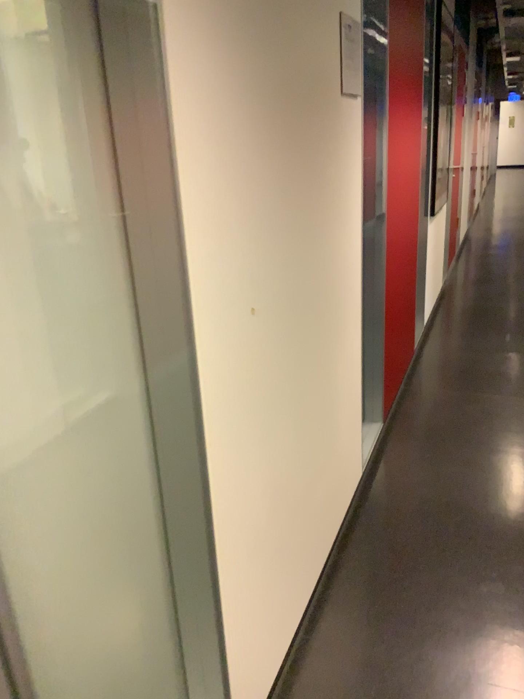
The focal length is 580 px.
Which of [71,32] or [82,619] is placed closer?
[71,32]

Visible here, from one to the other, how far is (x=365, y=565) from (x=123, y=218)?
5.00 feet

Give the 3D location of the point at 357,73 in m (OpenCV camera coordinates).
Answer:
(0.32, -0.88, 1.91)

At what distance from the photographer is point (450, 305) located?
4883mm

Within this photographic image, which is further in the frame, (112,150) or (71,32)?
(112,150)

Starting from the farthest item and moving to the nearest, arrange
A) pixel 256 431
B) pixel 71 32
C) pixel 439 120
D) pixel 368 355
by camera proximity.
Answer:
pixel 439 120, pixel 368 355, pixel 256 431, pixel 71 32

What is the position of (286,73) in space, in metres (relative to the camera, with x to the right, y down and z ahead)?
(0.06, -0.60, 1.31)

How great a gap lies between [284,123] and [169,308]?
0.60m

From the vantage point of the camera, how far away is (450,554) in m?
2.01

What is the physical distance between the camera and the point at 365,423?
242 cm

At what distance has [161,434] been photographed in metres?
1.06

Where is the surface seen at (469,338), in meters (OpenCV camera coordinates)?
(1.47, -0.02, 4.12)

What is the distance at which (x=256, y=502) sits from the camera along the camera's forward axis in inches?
51.6

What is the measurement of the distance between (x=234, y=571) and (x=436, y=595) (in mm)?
912

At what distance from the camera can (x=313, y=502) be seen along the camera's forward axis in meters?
1.75

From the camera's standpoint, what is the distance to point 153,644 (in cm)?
114

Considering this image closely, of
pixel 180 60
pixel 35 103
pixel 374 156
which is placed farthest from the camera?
pixel 374 156

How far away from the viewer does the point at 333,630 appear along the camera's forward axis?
1730 mm

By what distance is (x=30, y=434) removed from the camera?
784 millimetres

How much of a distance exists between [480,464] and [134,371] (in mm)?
1999

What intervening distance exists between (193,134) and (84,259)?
0.27 metres

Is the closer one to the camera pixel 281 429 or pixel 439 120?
pixel 281 429

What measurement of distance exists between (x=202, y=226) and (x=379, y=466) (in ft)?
6.15
